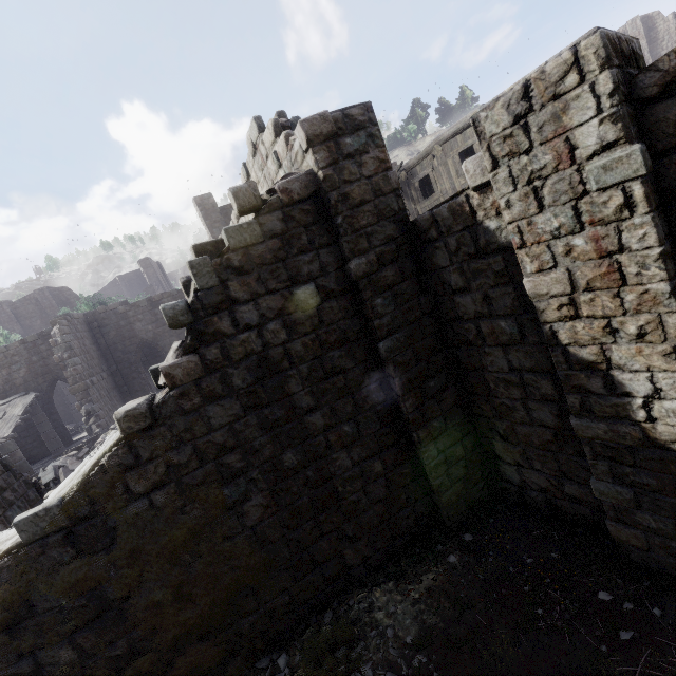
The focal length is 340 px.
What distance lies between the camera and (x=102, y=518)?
4.66 metres

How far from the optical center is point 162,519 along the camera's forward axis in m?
4.89

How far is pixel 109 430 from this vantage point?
51.7 feet

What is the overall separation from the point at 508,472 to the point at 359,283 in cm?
450

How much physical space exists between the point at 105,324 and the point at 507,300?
23.7 metres

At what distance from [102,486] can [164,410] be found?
1.24 metres

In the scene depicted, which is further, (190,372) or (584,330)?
(190,372)

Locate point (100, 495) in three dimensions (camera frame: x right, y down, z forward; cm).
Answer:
(-326, 217, 464)

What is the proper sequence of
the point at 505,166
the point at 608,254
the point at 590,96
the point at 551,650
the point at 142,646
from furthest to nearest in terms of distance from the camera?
the point at 142,646, the point at 551,650, the point at 505,166, the point at 608,254, the point at 590,96

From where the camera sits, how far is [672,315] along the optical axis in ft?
10.9

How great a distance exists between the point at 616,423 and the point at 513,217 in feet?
9.19

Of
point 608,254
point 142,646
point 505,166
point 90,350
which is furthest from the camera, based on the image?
point 90,350

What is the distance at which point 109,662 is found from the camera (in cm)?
467

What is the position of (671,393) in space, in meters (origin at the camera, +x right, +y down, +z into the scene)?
(3.53, 0.59, 3.58)

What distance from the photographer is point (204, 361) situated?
16.7 feet

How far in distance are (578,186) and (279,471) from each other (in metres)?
5.46

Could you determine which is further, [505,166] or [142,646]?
[142,646]

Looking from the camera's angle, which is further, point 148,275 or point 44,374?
point 148,275

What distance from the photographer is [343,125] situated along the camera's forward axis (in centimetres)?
535

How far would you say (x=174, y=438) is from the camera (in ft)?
16.3

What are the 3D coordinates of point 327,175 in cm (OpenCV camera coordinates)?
(-16, -254, 529)

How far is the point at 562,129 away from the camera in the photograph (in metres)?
3.38

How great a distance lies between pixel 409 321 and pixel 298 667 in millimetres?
5408
